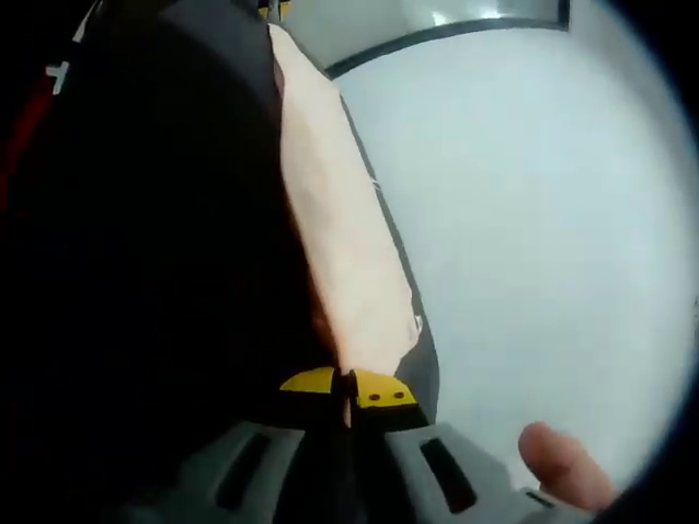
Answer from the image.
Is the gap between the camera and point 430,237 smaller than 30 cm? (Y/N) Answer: N
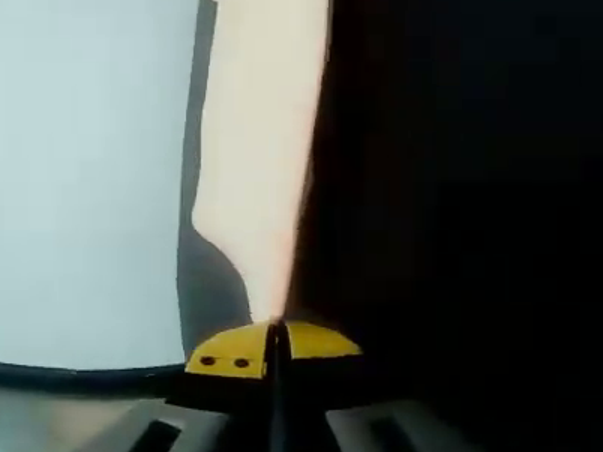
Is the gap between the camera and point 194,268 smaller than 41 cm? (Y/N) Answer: N
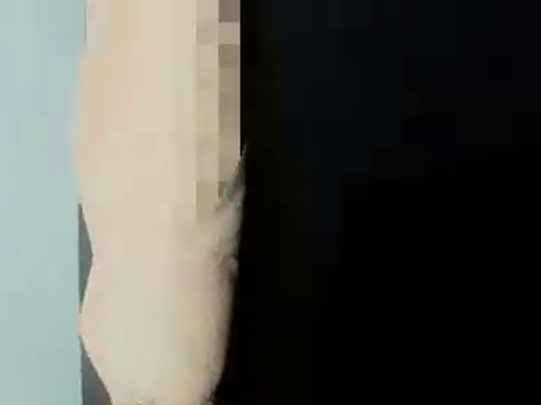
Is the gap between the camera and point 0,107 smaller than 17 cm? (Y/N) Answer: N
